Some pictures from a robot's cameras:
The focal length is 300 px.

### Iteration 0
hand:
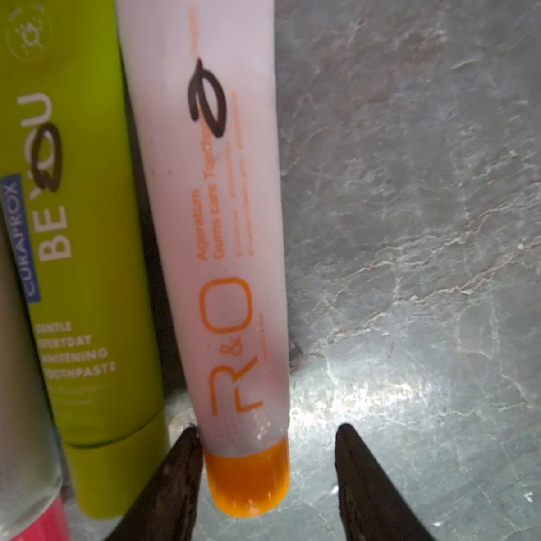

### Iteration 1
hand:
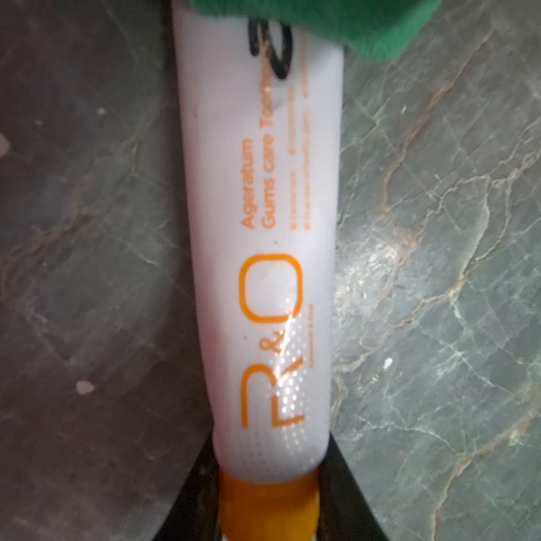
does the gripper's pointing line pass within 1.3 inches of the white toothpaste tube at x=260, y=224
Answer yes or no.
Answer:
No.
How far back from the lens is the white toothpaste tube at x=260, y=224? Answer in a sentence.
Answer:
Along the camera's viewing axis, the white toothpaste tube at x=260, y=224 is 2.6 inches out.
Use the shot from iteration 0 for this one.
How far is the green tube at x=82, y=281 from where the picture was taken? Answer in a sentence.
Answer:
Looking through the camera, the green tube at x=82, y=281 is about 3.2 inches away.
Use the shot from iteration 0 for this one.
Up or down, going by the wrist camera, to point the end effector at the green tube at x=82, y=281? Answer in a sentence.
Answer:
To point straight at the green tube at x=82, y=281, the robot's hand shifts in its camera picture up.
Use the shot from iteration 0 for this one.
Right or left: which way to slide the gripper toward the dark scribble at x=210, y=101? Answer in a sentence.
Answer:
To reach the dark scribble at x=210, y=101, the hand has to go left.
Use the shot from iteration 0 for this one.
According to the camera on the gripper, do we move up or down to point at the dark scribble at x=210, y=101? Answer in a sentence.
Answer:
In the camera picture, the vertical way to aim at the dark scribble at x=210, y=101 is up.
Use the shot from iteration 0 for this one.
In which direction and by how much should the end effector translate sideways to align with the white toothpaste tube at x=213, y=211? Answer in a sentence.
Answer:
Compared with the fingertips, the white toothpaste tube at x=213, y=211 sits off to the side by 0.6 inches left.
